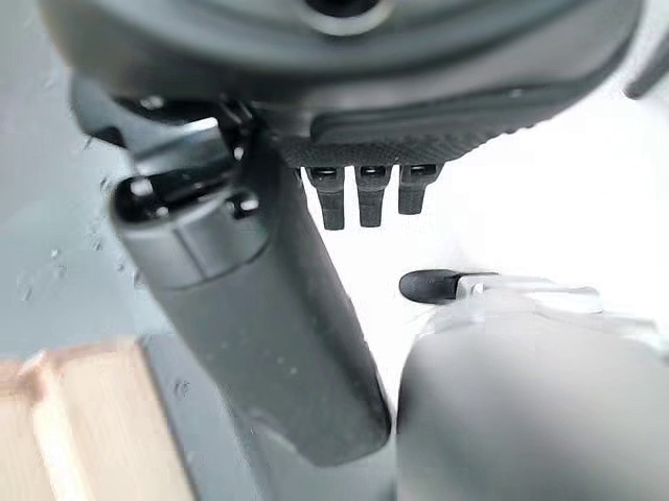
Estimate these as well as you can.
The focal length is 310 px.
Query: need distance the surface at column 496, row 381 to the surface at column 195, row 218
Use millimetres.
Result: approximately 114 mm
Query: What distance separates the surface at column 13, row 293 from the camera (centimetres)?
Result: approximately 25.5 cm
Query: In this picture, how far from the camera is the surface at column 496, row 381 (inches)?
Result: approximately 4.4 in
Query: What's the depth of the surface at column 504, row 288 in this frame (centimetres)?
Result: approximately 19.0 cm
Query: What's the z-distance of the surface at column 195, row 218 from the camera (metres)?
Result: approximately 0.050 m
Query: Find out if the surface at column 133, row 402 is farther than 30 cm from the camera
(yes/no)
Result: no
